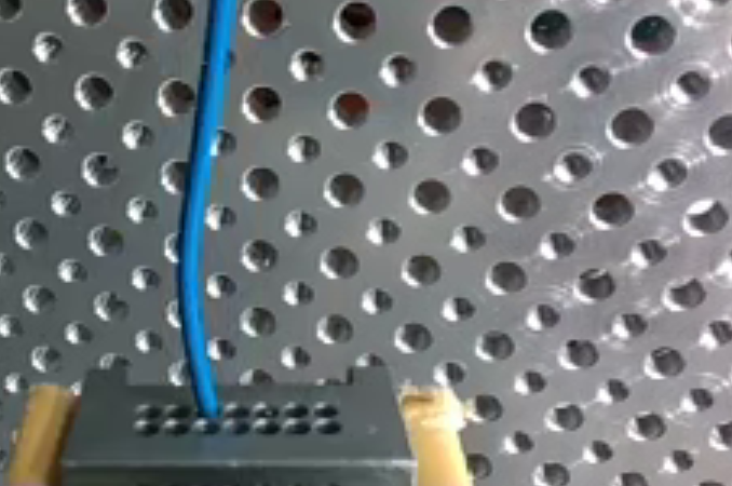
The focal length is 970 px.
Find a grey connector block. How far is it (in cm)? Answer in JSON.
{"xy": [283, 468], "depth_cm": 10.6}
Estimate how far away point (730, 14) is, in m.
0.20
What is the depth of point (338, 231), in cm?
23.8
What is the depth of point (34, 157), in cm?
24.8
